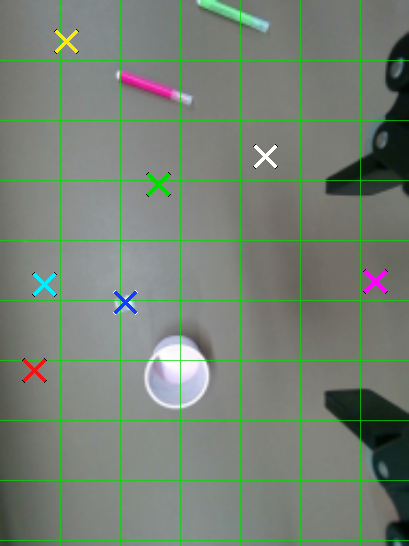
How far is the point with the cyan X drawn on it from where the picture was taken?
533mm
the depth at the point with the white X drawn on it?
576mm
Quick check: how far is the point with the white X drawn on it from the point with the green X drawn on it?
193mm
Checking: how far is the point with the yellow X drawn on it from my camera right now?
545mm
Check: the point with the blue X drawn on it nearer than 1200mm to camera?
Yes
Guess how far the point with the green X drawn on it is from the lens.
556mm
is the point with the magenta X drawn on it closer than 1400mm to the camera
Yes
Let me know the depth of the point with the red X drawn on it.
528mm
